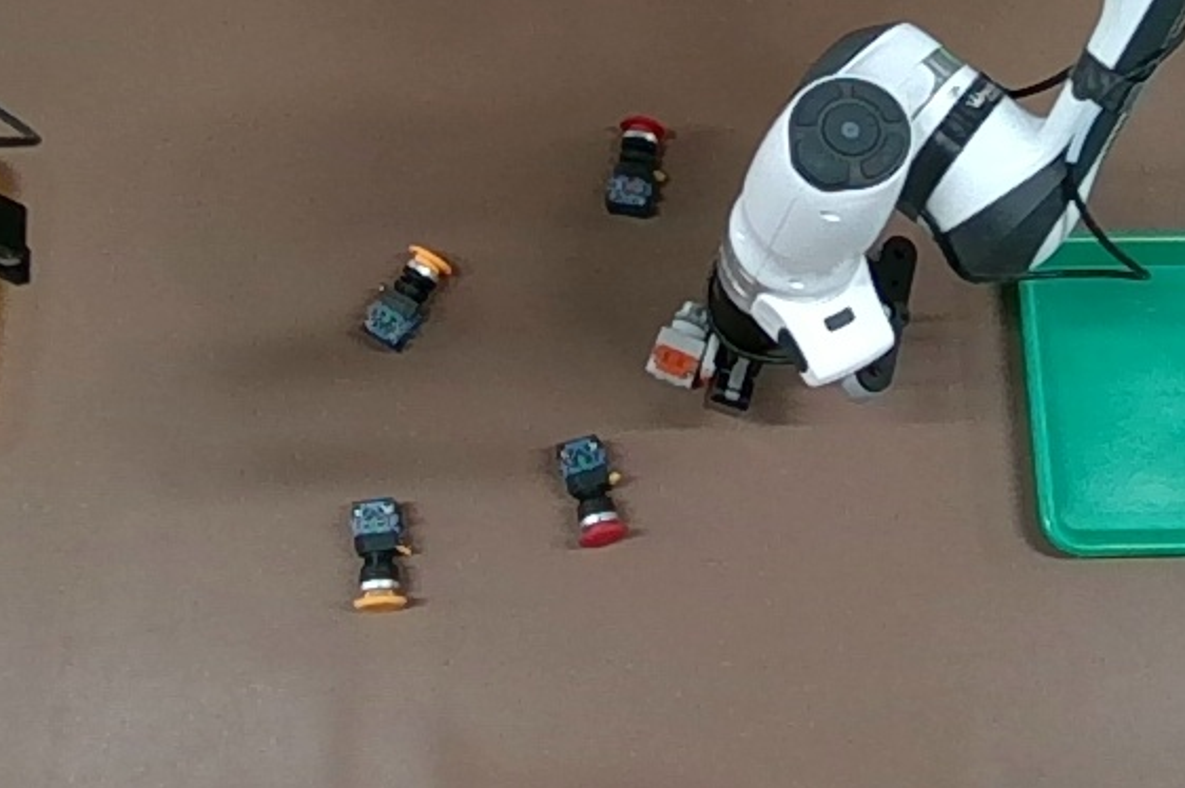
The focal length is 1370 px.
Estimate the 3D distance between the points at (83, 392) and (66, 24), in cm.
33.9
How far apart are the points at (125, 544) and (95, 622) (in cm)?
6.0
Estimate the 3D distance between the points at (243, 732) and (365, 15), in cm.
59.9
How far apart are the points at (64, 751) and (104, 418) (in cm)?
24.7
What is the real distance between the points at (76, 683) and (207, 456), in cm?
18.7
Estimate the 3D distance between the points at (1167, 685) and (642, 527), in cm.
39.9
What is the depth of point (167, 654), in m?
1.03
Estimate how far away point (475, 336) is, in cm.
110.3
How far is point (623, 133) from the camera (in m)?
1.15
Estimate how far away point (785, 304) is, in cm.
87.0
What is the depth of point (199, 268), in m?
1.13
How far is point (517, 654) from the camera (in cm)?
101.7
